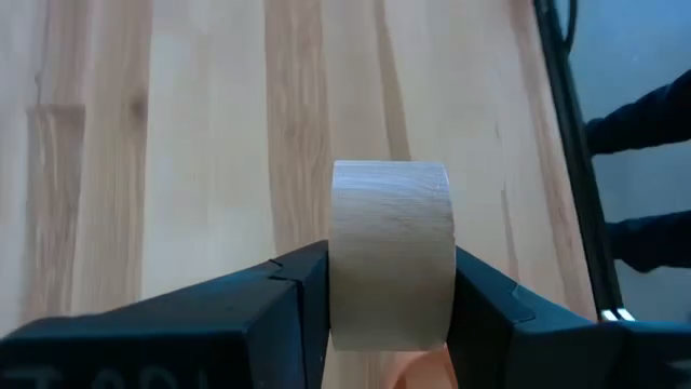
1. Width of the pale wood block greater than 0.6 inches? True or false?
True.
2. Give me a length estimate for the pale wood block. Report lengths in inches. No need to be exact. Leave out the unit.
2
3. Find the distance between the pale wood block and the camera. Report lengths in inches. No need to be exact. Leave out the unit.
3
